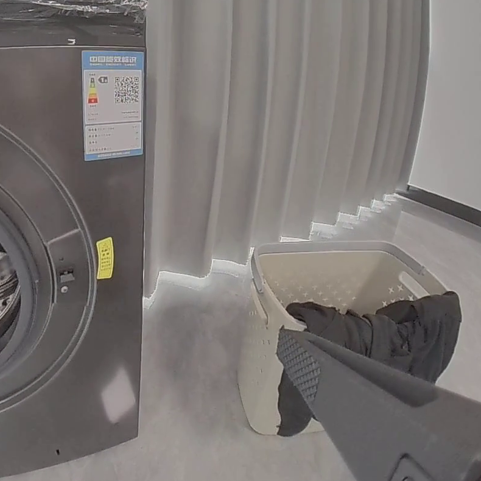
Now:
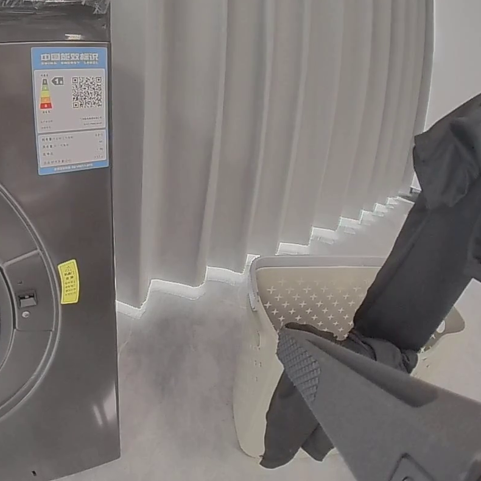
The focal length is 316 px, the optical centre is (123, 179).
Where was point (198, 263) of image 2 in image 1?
[204, 255]
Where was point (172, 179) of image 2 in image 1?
[180, 175]
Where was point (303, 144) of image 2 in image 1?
[303, 142]
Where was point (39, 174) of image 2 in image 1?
[84, 160]
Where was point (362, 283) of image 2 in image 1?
[359, 273]
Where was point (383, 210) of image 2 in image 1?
[381, 207]
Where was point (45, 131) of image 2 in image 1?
[91, 122]
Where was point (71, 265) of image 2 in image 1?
[108, 242]
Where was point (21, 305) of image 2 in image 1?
[60, 281]
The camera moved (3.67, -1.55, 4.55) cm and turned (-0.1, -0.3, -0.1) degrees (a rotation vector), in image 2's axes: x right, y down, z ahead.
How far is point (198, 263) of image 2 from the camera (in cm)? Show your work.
Same point in image 1: (204, 255)
Lens distortion: small
Corrected for the turn = (204, 255) rotated by (0.1, 0.3, 0.1) degrees = (206, 255)
Parallax in x = 206 − 198 = 8 px, too small to triangulate
Depth by eye ≈ 98.8 cm
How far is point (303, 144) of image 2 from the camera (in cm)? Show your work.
Same point in image 1: (303, 142)
Lens distortion: too large to triangulate
Depth by eye ≈ 108.5 cm
